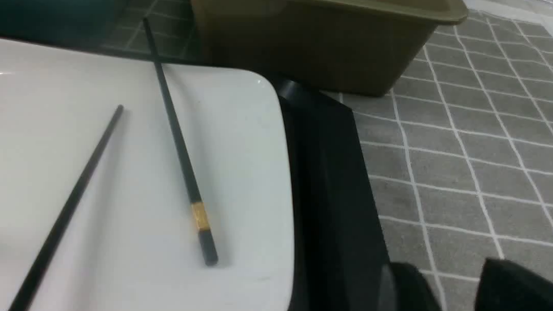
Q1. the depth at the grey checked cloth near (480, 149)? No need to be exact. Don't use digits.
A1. three hundred eighty-two millimetres

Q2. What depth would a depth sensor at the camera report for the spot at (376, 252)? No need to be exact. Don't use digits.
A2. two hundred forty-eight millimetres

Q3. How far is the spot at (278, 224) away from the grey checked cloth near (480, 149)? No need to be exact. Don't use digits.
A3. two hundred four millimetres

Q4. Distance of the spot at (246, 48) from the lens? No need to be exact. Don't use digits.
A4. three hundred seventy-six millimetres

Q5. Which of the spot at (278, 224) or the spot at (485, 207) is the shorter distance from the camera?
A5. the spot at (278, 224)

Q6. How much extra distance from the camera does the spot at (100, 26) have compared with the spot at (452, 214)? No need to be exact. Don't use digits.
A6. seventy-seven millimetres

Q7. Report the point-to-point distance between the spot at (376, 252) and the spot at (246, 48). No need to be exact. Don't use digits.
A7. two hundred four millimetres

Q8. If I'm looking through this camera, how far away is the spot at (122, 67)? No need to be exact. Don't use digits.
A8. three hundred fifty-four millimetres

